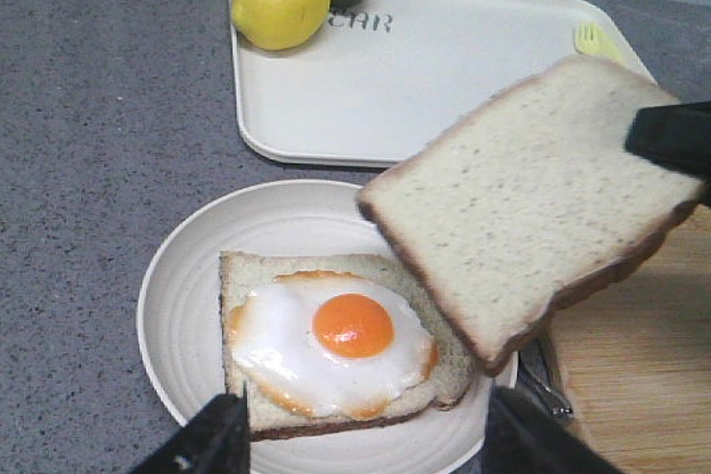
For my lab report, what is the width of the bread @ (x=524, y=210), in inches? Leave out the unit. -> 3.9
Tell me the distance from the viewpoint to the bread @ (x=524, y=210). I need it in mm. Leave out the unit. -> 274
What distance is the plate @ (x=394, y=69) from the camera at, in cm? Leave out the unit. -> 53.8
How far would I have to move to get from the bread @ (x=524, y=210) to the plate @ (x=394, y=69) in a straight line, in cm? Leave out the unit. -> 30.4
